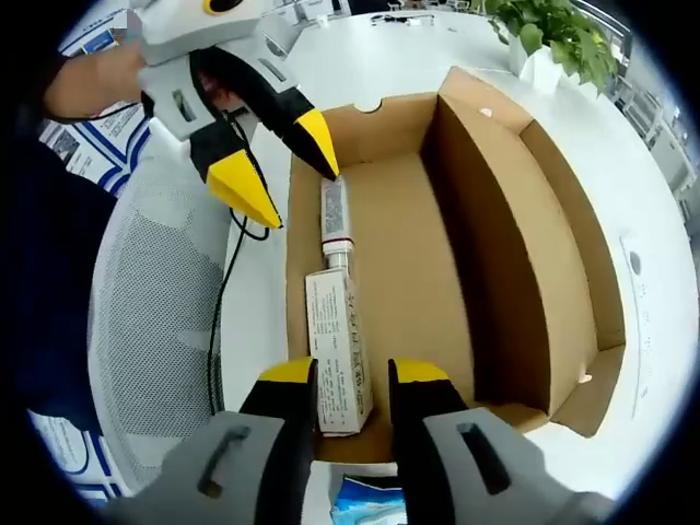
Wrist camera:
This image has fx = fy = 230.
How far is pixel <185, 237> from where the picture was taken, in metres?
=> 0.249 m, roughly.
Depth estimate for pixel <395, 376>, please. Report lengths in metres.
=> Maybe 0.085 m.
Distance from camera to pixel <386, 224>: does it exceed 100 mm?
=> Yes
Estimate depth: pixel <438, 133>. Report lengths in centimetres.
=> I'd estimate 21.3 cm.
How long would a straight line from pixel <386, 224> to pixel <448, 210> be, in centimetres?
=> About 6.9 cm.
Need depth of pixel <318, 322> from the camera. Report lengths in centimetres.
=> 15.0 cm.
